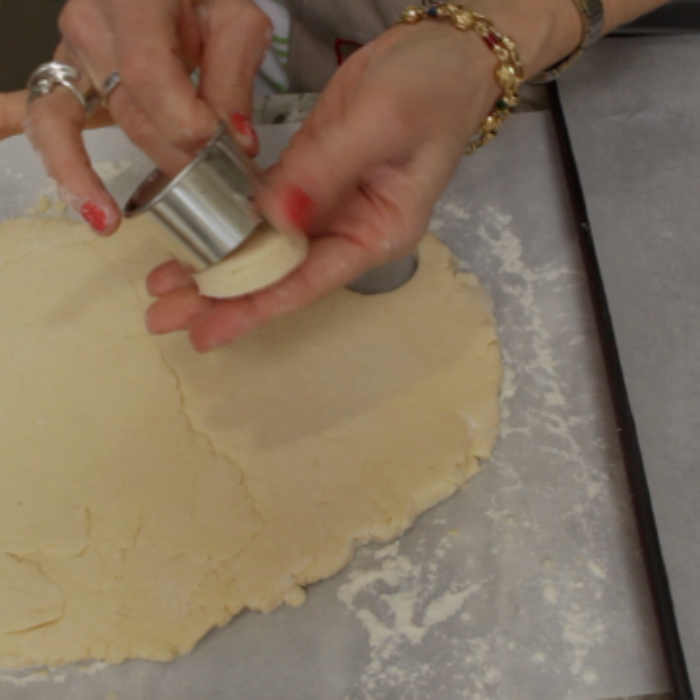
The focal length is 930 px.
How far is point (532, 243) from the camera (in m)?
0.550
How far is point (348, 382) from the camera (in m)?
0.495
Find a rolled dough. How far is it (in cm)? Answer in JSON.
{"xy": [134, 446], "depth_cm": 48.4}
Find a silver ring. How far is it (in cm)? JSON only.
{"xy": [57, 80], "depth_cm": 44.0}
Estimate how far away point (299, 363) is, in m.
0.501
